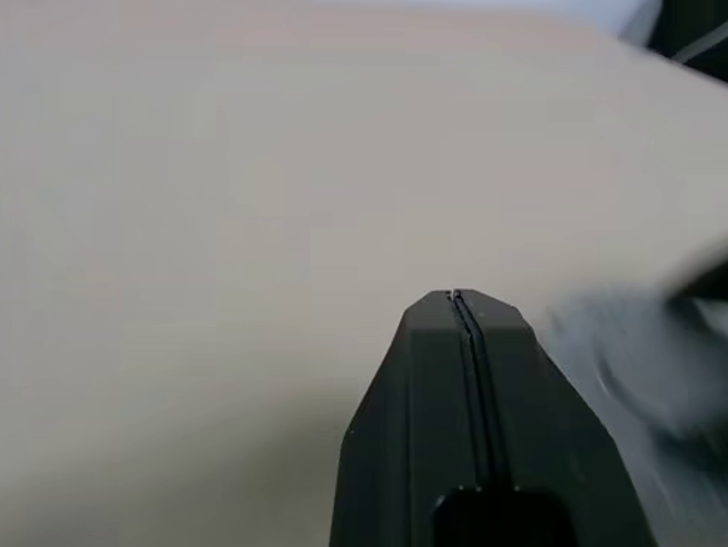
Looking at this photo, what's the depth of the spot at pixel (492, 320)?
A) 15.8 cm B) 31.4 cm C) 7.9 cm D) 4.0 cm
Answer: C
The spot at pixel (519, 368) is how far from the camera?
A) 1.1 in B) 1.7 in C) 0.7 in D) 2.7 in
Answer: D
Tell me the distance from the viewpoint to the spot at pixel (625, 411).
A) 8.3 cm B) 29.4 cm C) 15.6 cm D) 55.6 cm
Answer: C
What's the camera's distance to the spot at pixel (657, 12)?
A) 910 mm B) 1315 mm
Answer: A
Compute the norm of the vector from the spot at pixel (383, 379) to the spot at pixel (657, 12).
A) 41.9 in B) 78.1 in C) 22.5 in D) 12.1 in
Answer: A
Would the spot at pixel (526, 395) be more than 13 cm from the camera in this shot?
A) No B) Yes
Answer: A
